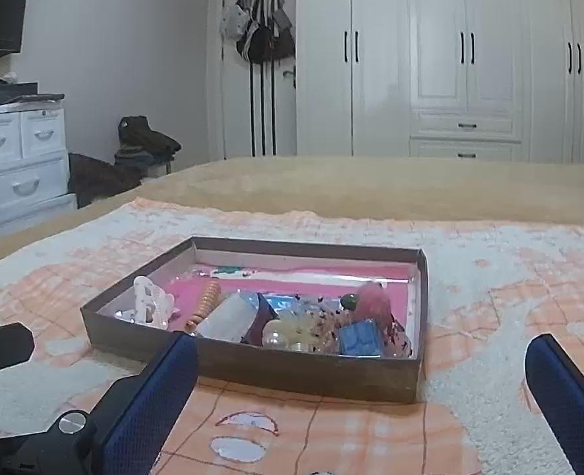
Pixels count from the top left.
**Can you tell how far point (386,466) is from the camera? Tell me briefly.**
0.21 metres.

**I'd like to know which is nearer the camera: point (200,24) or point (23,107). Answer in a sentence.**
Pretty sure it's point (23,107).

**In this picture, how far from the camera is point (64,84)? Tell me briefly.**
Estimated at 1.91 metres.

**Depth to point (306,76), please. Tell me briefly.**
Estimated at 2.69 metres.

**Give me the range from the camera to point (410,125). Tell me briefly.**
Maybe 2.59 metres.

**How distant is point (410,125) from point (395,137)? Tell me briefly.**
About 0.14 metres.

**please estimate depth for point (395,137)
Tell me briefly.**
About 2.64 metres.

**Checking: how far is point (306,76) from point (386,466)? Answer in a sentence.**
It comes to 2.79 metres.

